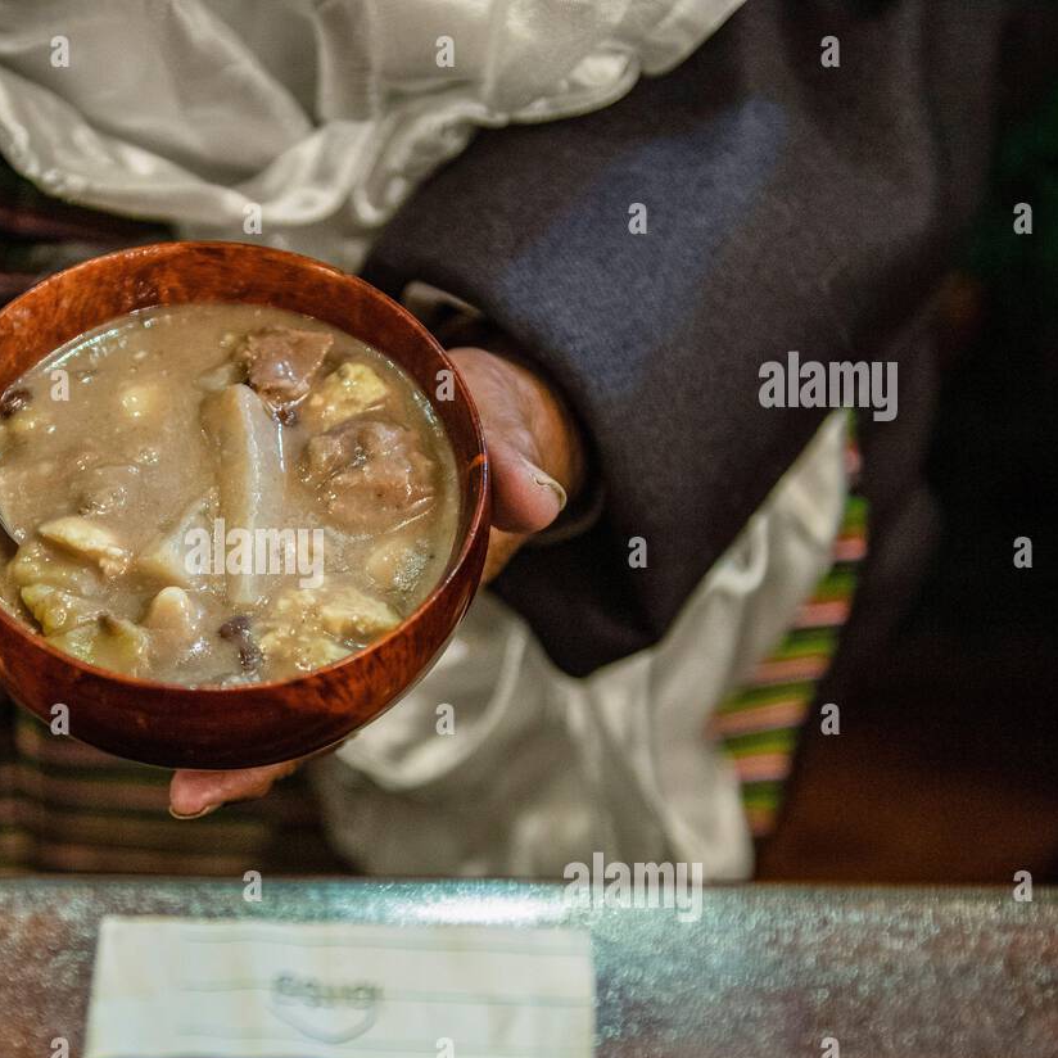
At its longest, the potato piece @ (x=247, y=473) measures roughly 5.4 cm.
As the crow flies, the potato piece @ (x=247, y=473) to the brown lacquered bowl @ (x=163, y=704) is 7.4 cm.
